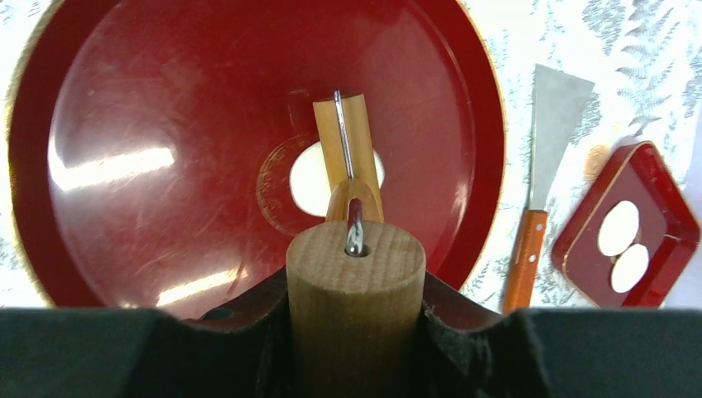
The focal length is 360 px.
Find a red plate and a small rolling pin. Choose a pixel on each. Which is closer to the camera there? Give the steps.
Red plate: pixel (171, 87), depth ~ 19.6 cm
Small rolling pin: pixel (357, 260), depth ~ 8.6 cm
Depths: 8.6 < 19.6
Closer to the camera: small rolling pin
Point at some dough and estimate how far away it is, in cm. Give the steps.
Location: (617, 228)
Opposite edges: (608, 256), (629, 201)
Size in pixels = sqrt((629 - 608)**2 + (256 - 201)**2) = 59 px
Physical size ~ 6.6 cm
Depth = focal length * physical size / size in pixels = 360 * 6.6 / 59 = 40.3 cm
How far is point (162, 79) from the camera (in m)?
0.19
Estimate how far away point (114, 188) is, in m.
0.20
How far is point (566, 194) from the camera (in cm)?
36.2
